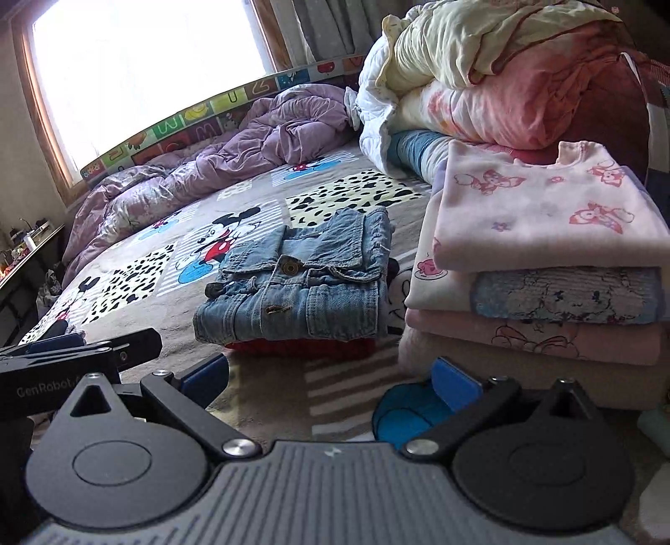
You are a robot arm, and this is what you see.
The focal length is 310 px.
Q1. Measure how much further back the point at (x=364, y=121) is relative to the point at (x=307, y=367). Tell me briefly.
A1. Looks like 22.5 in.

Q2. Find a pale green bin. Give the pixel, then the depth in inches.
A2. I don't see the pale green bin anywhere in the frame.

